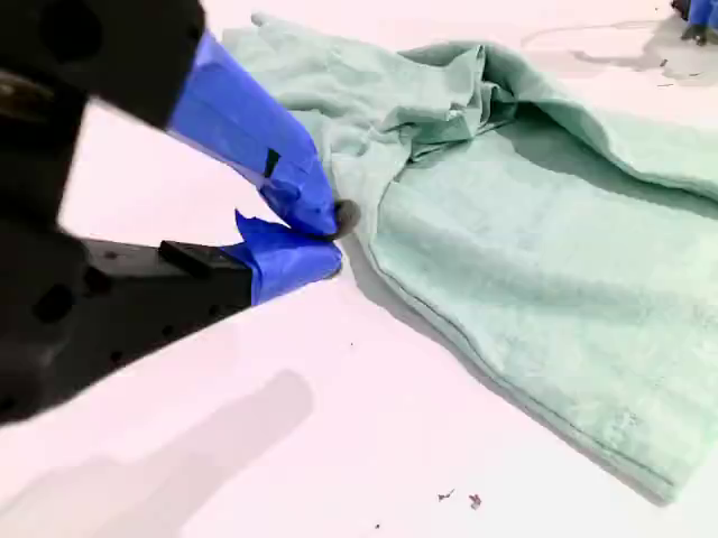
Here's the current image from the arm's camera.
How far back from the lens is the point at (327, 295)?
6.7 inches
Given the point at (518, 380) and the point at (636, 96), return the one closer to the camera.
the point at (518, 380)
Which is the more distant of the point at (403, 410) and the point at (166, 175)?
the point at (166, 175)
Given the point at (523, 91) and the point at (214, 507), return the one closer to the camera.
the point at (214, 507)
